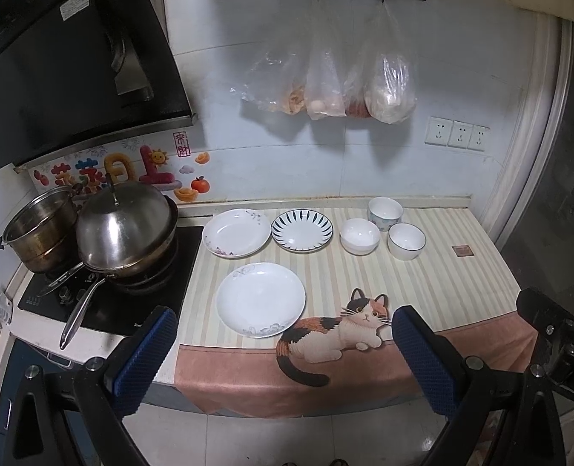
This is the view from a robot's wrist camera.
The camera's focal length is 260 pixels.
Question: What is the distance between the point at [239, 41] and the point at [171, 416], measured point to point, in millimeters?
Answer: around 1536 millimeters

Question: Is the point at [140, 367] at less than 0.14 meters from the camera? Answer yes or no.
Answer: yes

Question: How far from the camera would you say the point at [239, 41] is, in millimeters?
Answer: around 509 millimeters

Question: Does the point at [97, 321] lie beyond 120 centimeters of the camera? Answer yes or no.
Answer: no

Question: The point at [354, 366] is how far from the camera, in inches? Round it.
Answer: around 19 inches

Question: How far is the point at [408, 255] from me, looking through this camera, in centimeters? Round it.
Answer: around 69 centimeters

